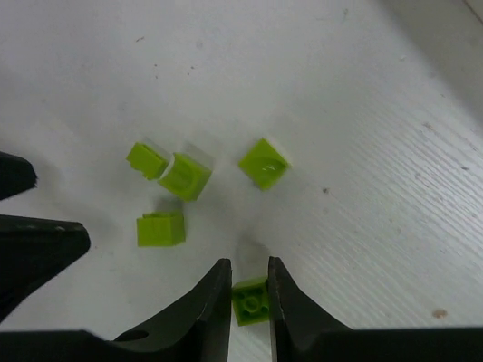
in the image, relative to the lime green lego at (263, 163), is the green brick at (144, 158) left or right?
left
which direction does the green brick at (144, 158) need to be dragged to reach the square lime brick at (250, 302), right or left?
right
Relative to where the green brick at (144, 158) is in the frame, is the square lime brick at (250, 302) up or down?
down
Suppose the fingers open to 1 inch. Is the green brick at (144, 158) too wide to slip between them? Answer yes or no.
No.
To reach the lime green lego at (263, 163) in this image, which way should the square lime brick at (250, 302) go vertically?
up
